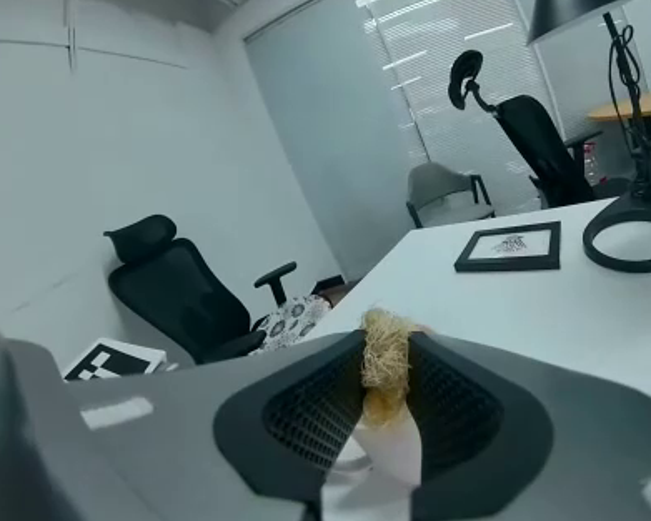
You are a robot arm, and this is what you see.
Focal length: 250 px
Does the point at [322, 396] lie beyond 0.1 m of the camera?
No
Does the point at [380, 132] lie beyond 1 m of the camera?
Yes
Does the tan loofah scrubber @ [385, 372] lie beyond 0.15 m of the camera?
No
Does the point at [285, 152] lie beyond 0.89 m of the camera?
Yes
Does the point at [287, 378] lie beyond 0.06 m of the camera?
Yes
